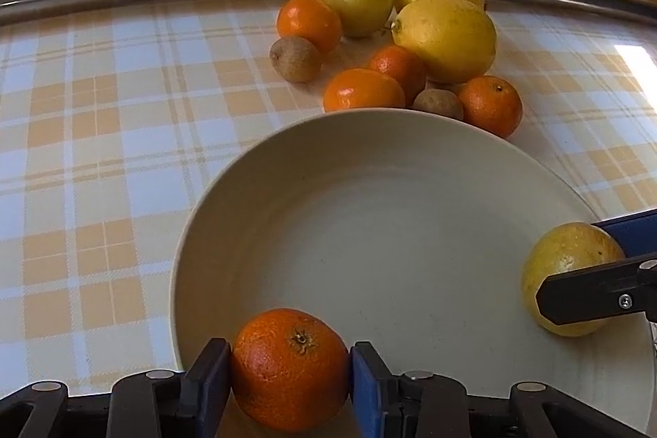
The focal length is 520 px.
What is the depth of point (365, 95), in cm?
23.3
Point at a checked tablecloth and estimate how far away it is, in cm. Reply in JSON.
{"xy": [33, 148], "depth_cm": 22.5}
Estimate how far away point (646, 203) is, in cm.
25.8
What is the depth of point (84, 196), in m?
0.212
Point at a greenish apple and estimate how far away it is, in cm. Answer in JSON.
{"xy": [358, 2], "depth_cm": 28.6}
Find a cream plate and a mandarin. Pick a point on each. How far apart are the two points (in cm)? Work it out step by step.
Cream plate: pixel (406, 204), depth ≈ 22.1 cm
Mandarin: pixel (290, 369), depth ≈ 12.3 cm
Difference in the image plane ≈ 6.8 cm
Depth difference = 22.1 − 12.3 = 9.8 cm
Distance = √(difference in the image plane² + depth difference²) = √(6.8² + 9.8²) = 11.9 cm
